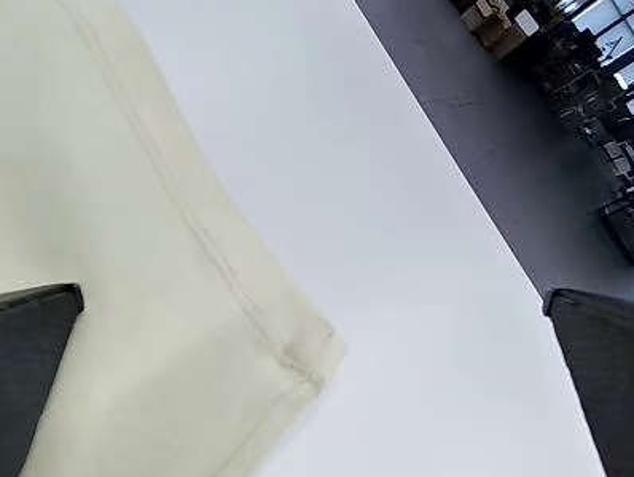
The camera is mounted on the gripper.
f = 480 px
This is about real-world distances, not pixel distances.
Judging from the image, how far is the point at <85, 345> from the point at <144, 391>? 0.6 inches
Checking: how far is the point at <140, 366> from the point at <160, 302>? 0.7 inches
Say how far the point at <163, 74> is from the point at <234, 251>. 2.5 inches
I need to know: is the point at <163, 74> nearer the camera than the point at <140, 366> is? True or false? false
Figure out whether the point at <85, 345> or the point at <282, 386> is nearer the camera. the point at <85, 345>
What's the depth of the point at <160, 302> in this frame? 4.5 inches
